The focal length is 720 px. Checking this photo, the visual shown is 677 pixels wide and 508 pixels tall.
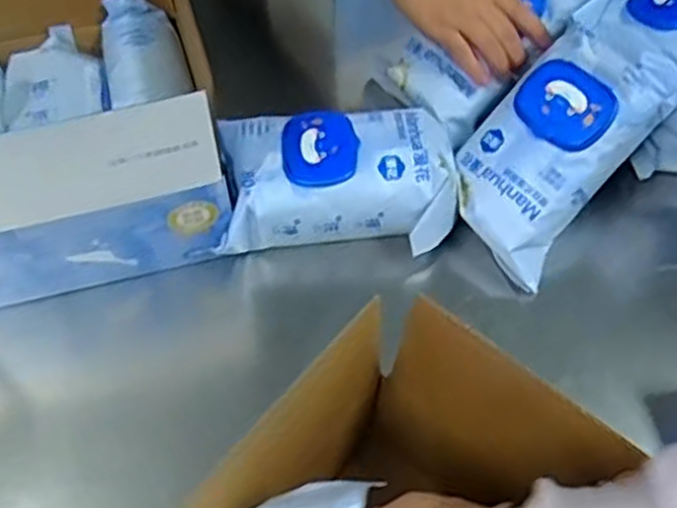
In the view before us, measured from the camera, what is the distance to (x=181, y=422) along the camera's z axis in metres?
0.842

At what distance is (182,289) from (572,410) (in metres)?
0.406

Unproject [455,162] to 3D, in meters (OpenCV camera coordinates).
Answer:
(0.104, -0.082, 0.644)

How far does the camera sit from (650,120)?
0.606 meters

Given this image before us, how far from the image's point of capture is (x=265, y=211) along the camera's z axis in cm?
60.2

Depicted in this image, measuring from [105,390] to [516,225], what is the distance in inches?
19.05

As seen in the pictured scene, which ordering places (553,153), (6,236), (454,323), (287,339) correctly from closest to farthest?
1. (454,323)
2. (6,236)
3. (553,153)
4. (287,339)

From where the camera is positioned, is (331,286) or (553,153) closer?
(553,153)

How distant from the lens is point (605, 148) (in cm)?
59.8

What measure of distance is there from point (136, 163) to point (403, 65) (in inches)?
11.45

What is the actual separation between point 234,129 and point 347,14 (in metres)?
0.299

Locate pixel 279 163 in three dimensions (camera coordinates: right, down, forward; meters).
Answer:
(-0.050, -0.076, 0.606)

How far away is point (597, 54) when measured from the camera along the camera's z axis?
591 millimetres

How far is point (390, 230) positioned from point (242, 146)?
0.488ft

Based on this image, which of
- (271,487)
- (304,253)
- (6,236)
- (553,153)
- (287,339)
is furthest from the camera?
(287,339)

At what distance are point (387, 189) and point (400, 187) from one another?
1.1 cm

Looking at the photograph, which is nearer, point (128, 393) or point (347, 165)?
point (347, 165)

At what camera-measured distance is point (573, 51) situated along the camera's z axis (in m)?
0.603

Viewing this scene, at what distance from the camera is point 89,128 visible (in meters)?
0.480

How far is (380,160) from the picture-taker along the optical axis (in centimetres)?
60.3

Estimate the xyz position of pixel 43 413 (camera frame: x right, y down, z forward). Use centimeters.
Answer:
(-32.4, 17.6, 79.3)

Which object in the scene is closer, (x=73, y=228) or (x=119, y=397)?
(x=73, y=228)

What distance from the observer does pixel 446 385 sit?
0.430m
